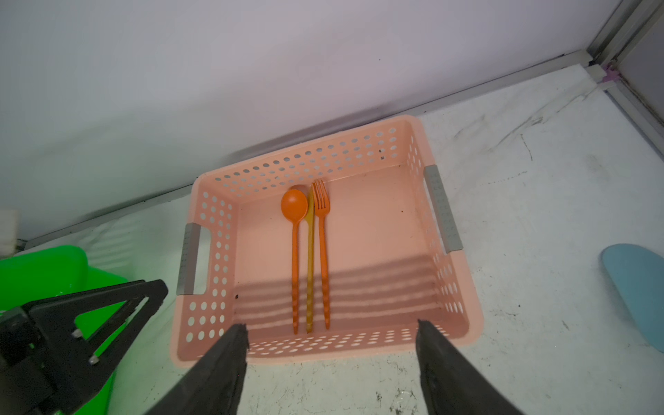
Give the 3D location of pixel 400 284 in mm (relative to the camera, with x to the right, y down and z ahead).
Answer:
(86, 91, 272)

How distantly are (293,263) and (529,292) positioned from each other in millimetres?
265

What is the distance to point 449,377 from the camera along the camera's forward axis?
2.68 inches

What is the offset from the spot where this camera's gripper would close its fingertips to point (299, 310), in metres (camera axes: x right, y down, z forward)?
(-0.035, 0.079, 0.200)

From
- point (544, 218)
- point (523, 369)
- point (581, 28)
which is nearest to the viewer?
point (523, 369)

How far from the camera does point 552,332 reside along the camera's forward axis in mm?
224

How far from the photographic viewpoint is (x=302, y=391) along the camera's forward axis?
0.872ft

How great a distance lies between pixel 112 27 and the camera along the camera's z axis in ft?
0.735

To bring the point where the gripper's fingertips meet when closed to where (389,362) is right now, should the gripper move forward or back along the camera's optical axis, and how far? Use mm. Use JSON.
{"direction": "forward", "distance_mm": 158}

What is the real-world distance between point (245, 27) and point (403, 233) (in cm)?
28.0

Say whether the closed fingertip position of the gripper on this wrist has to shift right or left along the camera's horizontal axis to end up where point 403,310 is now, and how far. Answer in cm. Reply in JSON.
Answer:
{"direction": "right", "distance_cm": 8.7}

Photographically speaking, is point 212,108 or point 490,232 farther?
point 212,108

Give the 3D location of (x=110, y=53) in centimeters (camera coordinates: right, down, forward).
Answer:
(-22.8, -14.5, 24.2)

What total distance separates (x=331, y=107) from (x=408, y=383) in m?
0.337

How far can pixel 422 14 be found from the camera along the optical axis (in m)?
0.258

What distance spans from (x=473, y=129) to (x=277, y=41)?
0.895 ft

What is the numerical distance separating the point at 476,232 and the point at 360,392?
8.35 inches

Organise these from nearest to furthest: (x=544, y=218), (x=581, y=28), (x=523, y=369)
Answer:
(x=523, y=369) < (x=544, y=218) < (x=581, y=28)

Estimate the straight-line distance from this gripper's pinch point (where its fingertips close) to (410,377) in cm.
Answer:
21.1

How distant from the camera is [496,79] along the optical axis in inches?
13.73

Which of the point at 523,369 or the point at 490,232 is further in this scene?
the point at 490,232

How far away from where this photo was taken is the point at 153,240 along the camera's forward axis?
41.0 cm

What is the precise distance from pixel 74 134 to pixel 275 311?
0.358 m

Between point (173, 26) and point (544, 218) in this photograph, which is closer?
point (173, 26)

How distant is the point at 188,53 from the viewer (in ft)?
0.836

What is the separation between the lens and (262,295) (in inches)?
12.42

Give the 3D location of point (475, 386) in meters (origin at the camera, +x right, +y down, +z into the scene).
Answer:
(0.039, 0.046, 0.061)
